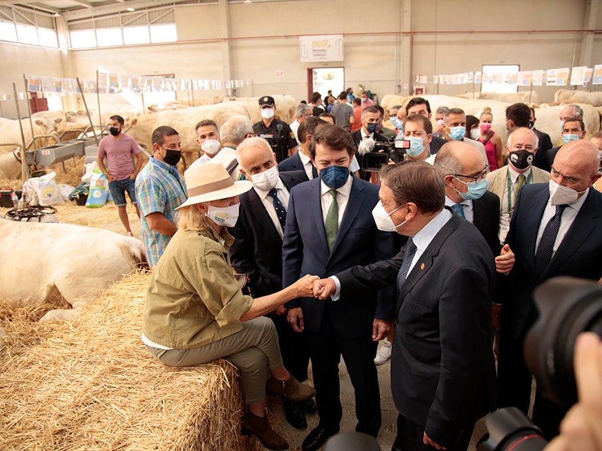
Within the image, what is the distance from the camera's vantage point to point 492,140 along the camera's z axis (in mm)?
5932

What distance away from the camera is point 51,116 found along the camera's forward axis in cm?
1729

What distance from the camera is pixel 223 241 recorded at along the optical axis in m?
2.49

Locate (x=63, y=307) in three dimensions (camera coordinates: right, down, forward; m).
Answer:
(-2.06, 0.71, 3.75)

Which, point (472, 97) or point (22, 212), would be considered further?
point (472, 97)

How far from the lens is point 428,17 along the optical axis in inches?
875

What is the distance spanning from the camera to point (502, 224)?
130 inches

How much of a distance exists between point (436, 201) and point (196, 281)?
46.3 inches

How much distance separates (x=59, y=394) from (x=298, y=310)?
1378 millimetres

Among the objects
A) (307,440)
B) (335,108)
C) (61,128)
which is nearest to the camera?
(307,440)

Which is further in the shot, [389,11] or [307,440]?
[389,11]

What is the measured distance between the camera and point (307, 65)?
23532 millimetres

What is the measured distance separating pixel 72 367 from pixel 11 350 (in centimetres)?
68

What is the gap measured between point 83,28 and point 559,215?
29.1 metres

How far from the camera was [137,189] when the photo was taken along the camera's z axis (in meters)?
3.76

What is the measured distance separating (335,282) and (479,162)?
1.09 metres

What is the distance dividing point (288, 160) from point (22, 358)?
8.83 feet

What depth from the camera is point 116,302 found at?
3253 millimetres

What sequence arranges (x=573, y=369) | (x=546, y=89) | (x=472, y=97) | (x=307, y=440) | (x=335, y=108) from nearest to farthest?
(x=573, y=369) < (x=307, y=440) < (x=335, y=108) < (x=472, y=97) < (x=546, y=89)

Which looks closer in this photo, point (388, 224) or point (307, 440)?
point (388, 224)

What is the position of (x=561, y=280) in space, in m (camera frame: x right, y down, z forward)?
(0.44, 0.09, 0.74)

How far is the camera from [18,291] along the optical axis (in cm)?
375

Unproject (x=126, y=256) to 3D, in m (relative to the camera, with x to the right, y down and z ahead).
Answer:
(-1.58, 0.28, 3.93)
